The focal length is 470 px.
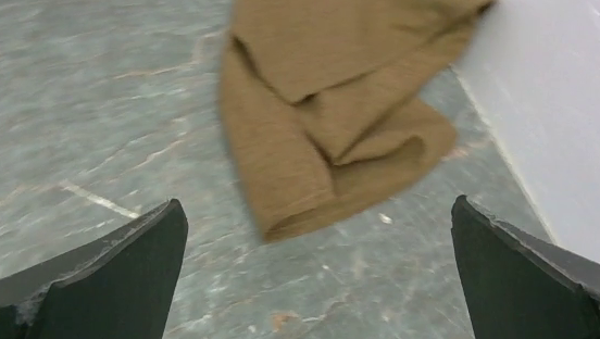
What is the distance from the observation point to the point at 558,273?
8.6 cm

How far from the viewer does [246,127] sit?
0.399 m

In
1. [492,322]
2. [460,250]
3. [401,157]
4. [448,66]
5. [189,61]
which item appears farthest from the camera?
[448,66]

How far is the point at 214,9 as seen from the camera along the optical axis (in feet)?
1.699

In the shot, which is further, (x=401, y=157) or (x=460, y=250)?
(x=401, y=157)

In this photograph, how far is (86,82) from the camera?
0.436m

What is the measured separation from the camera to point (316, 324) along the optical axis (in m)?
0.345

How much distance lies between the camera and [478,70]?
53.2cm

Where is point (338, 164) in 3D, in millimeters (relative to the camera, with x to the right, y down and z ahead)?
(34, -4, 406)

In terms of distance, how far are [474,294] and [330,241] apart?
0.259 metres

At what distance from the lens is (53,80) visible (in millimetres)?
431

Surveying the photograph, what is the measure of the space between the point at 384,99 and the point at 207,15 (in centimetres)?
21.4

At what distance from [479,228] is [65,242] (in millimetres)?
319

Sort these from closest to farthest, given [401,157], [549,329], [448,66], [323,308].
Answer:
1. [549,329]
2. [323,308]
3. [401,157]
4. [448,66]

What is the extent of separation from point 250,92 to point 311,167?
0.106 metres

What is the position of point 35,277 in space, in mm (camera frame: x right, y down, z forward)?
(-49, 20, 90)

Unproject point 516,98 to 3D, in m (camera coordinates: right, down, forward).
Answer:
(0.232, -0.076, 0.488)

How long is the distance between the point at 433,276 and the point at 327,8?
1.006 feet

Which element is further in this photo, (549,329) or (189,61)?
(189,61)

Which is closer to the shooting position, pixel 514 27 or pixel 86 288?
pixel 86 288

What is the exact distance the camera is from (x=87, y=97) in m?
0.426

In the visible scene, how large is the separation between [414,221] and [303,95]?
151mm

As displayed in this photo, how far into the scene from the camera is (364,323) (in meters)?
0.351
